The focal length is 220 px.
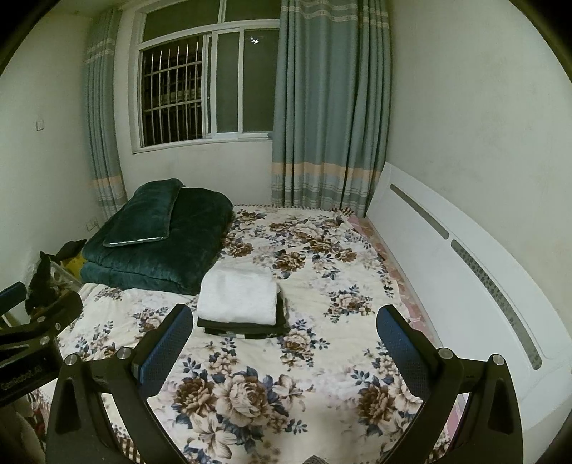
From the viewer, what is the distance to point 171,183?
4.282 ft

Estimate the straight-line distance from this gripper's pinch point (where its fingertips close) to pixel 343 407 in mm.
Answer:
646

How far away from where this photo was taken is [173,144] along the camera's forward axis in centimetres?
158.6

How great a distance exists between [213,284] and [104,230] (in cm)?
93.6

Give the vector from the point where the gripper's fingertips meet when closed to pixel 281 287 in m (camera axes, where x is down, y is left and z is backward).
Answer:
(0.158, 0.021, -0.845)

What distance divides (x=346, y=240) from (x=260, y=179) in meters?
0.89

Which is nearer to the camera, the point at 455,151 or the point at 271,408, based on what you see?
the point at 271,408

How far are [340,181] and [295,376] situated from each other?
144.6 centimetres

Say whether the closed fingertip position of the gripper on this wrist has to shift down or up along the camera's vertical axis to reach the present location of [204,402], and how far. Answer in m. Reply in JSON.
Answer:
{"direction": "down", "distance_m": 0.452}

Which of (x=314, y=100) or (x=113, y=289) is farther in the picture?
(x=314, y=100)

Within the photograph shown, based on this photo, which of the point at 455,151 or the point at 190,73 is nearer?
the point at 455,151

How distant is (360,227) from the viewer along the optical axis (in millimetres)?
1492

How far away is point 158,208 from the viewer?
42.00 inches

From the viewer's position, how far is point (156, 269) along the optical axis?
880 millimetres

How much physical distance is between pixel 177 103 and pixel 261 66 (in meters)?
0.85

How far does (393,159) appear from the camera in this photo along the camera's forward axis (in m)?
1.39

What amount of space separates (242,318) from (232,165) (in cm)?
136.3

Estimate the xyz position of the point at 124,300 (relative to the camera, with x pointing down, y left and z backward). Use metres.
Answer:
(0.268, 0.773, -0.821)

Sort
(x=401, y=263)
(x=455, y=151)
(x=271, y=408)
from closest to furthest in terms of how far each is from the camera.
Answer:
(x=271, y=408), (x=455, y=151), (x=401, y=263)

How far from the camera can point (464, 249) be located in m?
0.71

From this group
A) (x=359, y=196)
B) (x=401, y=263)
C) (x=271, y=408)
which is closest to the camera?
(x=271, y=408)

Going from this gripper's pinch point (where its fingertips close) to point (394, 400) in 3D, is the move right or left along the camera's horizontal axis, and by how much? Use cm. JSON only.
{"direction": "right", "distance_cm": 36.4}

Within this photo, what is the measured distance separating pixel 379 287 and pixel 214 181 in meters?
1.50

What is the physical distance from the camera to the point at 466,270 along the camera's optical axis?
2.243ft

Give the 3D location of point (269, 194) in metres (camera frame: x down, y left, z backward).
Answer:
(-0.419, 0.142, -1.804)

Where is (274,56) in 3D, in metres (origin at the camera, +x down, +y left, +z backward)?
(-1.475, 0.094, -1.255)

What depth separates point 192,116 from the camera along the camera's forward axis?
1.63 metres
